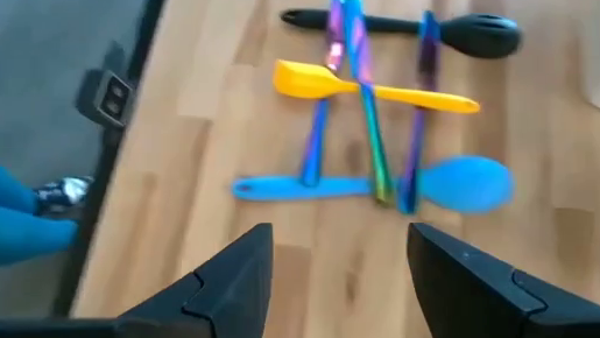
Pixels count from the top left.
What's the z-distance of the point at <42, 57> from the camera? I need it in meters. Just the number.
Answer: 1.515
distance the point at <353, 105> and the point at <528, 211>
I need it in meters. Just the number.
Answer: 0.202
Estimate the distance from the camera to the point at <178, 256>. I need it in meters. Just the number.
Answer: 0.375
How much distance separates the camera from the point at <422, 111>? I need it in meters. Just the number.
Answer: 0.390
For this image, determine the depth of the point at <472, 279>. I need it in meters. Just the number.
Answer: 0.071
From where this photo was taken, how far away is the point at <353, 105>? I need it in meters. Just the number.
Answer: 0.404
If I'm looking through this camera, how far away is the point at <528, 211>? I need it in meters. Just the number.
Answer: 0.357
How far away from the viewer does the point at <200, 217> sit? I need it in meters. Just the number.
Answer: 0.385
